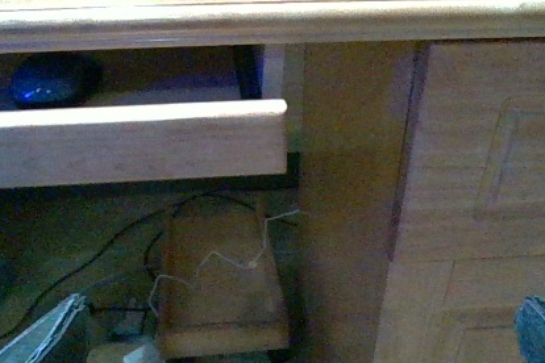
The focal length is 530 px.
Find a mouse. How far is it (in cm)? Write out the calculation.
Position in the image: (51, 79)
Endpoints: (11, 80), (100, 80)
Size in pixels = 100 − 11 = 89 px
Real size ≈ 5.7 cm
Depth = focal length × real size ÷ size in pixels = 530 × 5.7 ÷ 89 = 33.9 cm
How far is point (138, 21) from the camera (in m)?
0.332
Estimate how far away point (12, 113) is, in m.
0.315
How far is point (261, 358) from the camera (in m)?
1.015
